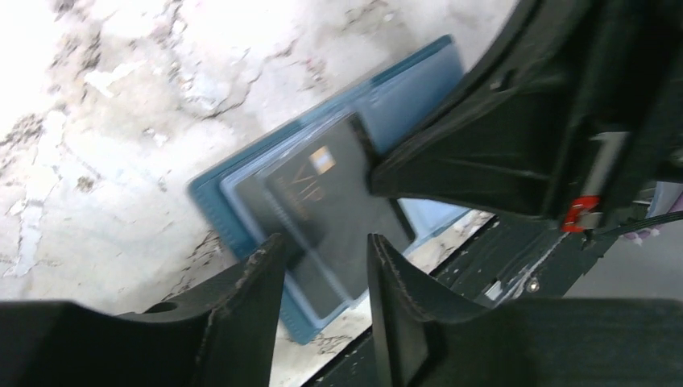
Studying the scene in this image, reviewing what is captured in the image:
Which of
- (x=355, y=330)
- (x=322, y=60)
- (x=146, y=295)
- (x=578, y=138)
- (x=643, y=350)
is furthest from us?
(x=355, y=330)

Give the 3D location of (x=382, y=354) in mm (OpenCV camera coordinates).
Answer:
(10, 43, 94)

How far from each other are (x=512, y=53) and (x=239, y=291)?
0.123 metres

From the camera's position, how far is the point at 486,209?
161mm

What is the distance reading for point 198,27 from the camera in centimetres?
13.8

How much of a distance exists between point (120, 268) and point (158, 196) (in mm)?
32

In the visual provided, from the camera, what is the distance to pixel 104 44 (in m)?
0.124

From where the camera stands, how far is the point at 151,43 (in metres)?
0.131

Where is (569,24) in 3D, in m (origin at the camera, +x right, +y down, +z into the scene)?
(0.067, -0.051, 0.103)

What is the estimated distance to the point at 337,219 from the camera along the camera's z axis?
175 millimetres

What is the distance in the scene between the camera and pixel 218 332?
0.063m

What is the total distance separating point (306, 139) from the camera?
0.529ft

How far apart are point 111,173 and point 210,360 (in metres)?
0.106

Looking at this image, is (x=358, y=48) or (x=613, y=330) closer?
(x=613, y=330)

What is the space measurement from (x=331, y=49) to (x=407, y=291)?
127 mm

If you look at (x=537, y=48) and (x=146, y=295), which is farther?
(x=146, y=295)

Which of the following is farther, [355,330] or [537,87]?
[355,330]

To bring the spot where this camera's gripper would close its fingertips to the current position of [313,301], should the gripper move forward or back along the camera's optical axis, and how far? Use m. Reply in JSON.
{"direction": "forward", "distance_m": 0.026}

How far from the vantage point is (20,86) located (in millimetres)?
115

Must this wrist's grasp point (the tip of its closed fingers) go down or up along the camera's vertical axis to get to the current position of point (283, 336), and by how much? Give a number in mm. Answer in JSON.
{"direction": "down", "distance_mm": 54}

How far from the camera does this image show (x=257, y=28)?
5.87 inches

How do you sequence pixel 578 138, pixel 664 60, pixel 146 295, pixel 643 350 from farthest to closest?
1. pixel 146 295
2. pixel 578 138
3. pixel 664 60
4. pixel 643 350

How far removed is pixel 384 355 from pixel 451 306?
0.094ft

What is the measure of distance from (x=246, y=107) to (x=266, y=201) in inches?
1.65

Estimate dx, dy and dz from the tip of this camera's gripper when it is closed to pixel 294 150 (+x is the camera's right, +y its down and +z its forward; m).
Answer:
(-0.016, -0.040, 0.010)

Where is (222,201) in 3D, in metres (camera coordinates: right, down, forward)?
(-0.053, 0.002, 0.152)

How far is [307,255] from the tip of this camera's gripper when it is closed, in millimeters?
25
